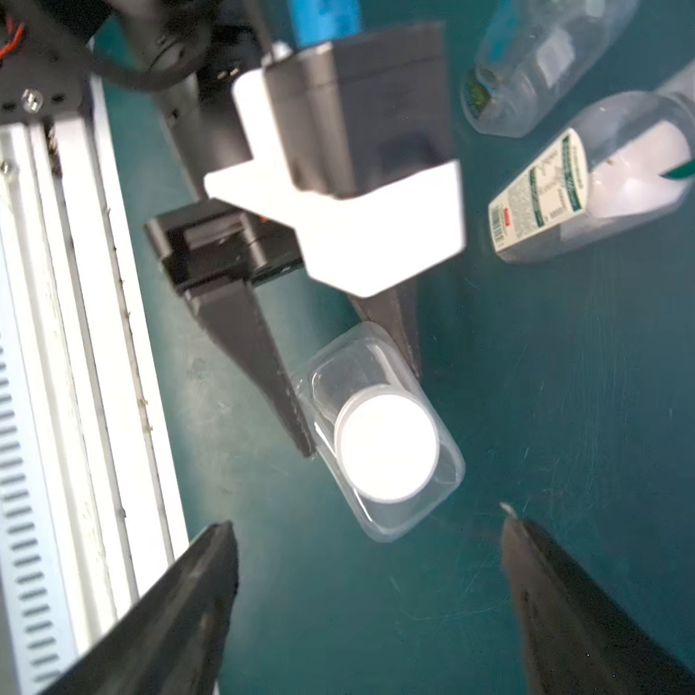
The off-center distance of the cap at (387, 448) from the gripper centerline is 8 mm to the right.
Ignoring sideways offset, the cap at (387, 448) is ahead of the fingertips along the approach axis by 45 mm.
